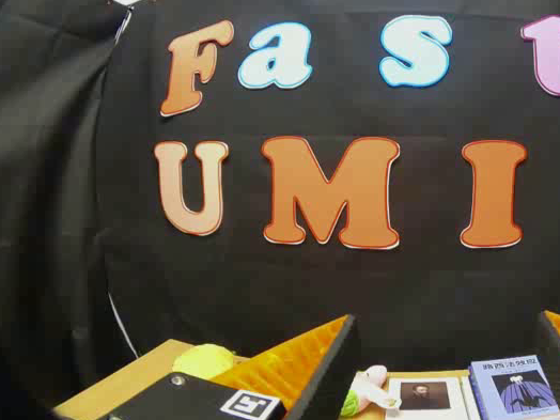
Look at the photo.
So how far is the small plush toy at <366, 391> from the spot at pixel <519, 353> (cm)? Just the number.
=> 49.8
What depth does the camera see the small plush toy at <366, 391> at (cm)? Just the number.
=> 57.7
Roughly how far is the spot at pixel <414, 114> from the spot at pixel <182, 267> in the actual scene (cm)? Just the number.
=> 85.6
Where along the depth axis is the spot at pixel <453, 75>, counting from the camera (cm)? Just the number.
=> 72.8
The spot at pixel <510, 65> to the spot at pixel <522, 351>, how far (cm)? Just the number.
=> 90.2
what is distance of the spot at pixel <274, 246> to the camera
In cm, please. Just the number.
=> 94.4
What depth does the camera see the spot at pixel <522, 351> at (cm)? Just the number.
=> 71.8
